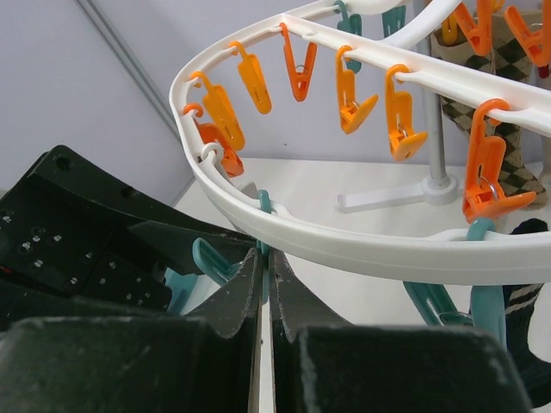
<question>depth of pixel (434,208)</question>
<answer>58.2cm</answer>
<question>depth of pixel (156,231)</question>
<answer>17.1cm</answer>
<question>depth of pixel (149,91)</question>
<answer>87.2cm</answer>
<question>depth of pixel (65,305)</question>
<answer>13.5cm</answer>
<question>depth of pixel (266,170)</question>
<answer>84.4cm</answer>
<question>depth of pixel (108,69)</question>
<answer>80.2cm</answer>
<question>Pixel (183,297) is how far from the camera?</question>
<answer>63.5cm</answer>
